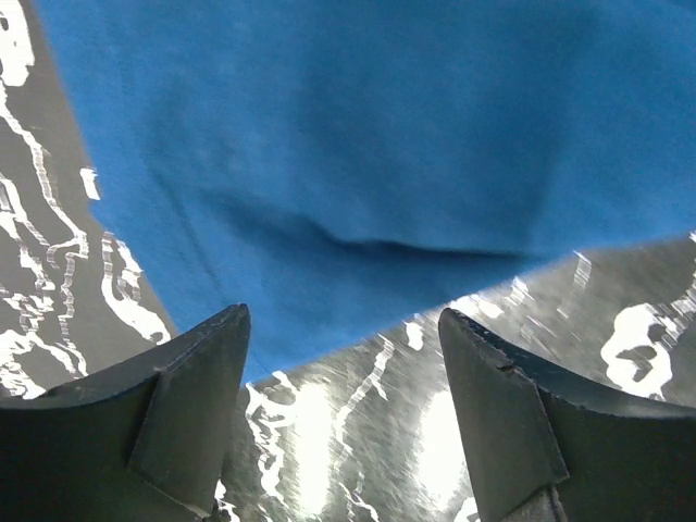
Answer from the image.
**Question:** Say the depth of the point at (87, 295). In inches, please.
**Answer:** 7.8 in

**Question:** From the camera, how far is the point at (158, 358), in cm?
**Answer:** 9.4 cm

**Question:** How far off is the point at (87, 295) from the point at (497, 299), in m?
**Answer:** 0.184 m

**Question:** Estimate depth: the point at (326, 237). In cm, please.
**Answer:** 16.8 cm

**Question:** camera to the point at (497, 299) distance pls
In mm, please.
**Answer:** 169 mm

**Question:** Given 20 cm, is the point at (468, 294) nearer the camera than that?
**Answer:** yes

